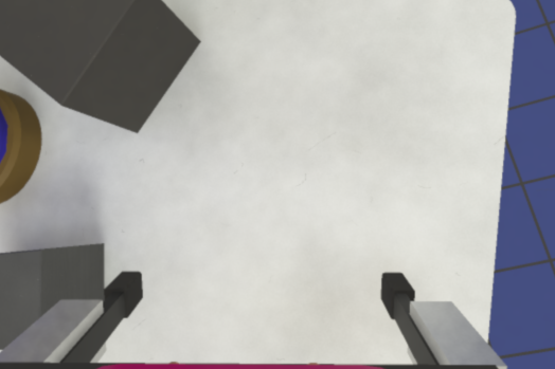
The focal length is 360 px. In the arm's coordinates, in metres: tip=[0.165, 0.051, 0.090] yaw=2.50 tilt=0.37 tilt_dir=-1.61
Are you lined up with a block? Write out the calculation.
Block: at (14, 292)
Where the gripper would land: (290, 266)
Error right in the picture: about -0.145 m
Error up in the picture: about -0.012 m
Picture right, in the arm's axes = (cos(yaw), sin(yaw)) = (cos(2.50), sin(2.50)) = (-0.801, 0.598)
Picture up, in the arm's axes = (-sin(yaw), cos(yaw)) = (-0.598, -0.801)
Move = error right * picture right + error up * picture up = -0.145 * (-0.801, 0.598) + (-0.012) * (-0.598, -0.801) = (0.123, -0.077) m
Target = tip + move = (0.165, 0.051) + (0.123, -0.077) = (0.288, -0.026) m
Length of the move = sqrt(0.123^2 + (-0.077)^2) = 0.145 m
Lined up (within 0.02 m)? 0.145 >= 0.02, so no
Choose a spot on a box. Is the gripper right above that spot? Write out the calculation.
Box: at (65, 17)
Where the gripper would land: (290, 266)
Error right in the picture: about -0.112 m
Error up in the picture: about 0.136 m
Picture right, in the arm's axes = (cos(yaw), sin(yaw)) = (cos(2.50), sin(2.50)) = (-0.801, 0.598)
Picture up, in the arm's axes = (-sin(yaw), cos(yaw)) = (-0.598, -0.801)
Move = error right * picture right + error up * picture up = -0.112 * (-0.801, 0.598) + 0.136 * (-0.598, -0.801) = (0.008, -0.176) m
Target = tip + move = (0.165, 0.051) + (0.008, -0.176) = (0.173, -0.125) m
Length of the move = sqrt(0.008^2 + (-0.176)^2) = 0.176 m
Lined up (within 0.02 m)? 0.176 >= 0.02, so no
